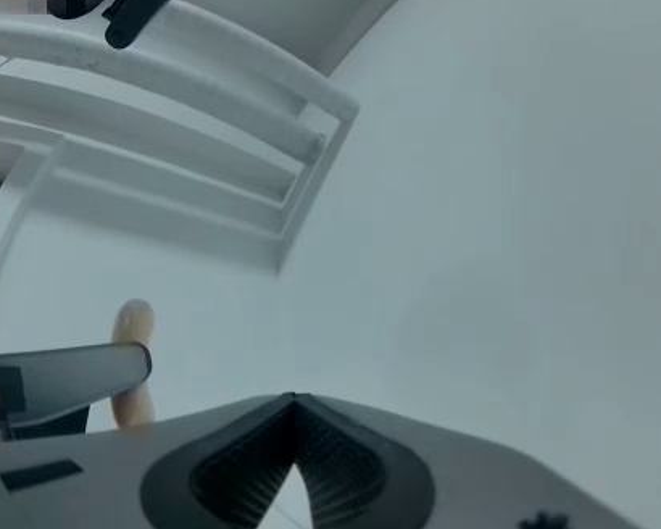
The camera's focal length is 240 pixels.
Check which of the surface at <416, 152> and the surface at <492, 239> is farther from the camera.
the surface at <416, 152>
Depth-wise, the surface at <447, 386> or the surface at <436, 105>: which comes first?
the surface at <447, 386>
Which of the surface at <523, 312> and the surface at <320, 323> is at the greater distance from the camera?
the surface at <320, 323>
What's the distance from my viewpoint to the surface at <321, 255>?
739 mm
What is the direct line distance between the surface at <523, 312> and the surface at <321, 255>?
538 mm
Give the 3D distance separating the surface at <436, 105> and the surface at <492, 239>.
368 mm
